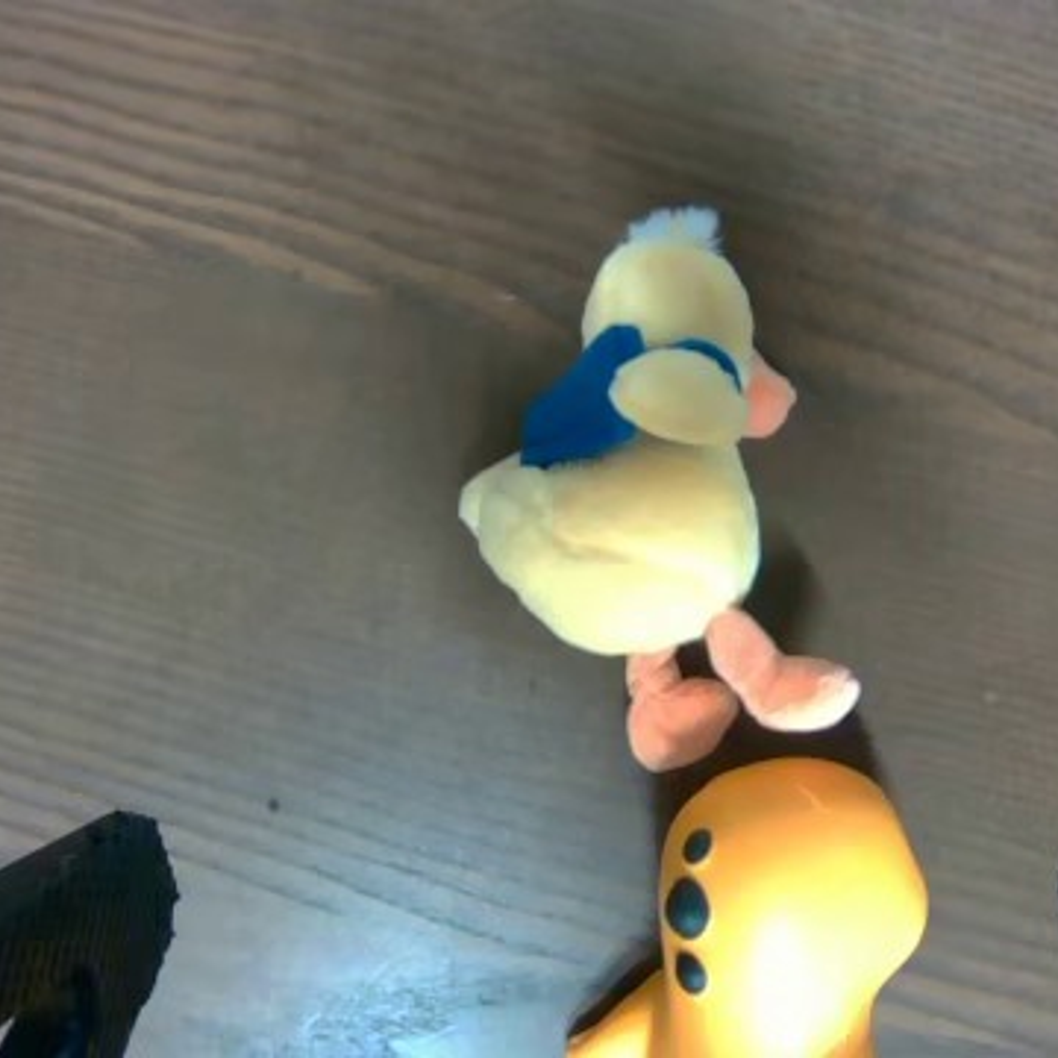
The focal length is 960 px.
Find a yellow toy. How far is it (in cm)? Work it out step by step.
Pixel: (792, 883)
Opposite edges: (658, 888), (877, 990)
Size in pixels = √((877 - 658)² + (990 - 888)²) = 242 px
True size ≈ 5.6 cm
Distance from the camera = focal length × true size / size in pixels = 960 × 5.6 / 242 = 22.2 cm
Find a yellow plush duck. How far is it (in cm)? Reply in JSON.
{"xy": [609, 515], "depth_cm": 22.8}
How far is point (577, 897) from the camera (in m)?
0.274
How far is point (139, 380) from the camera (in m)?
0.290
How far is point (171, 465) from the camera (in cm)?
28.7
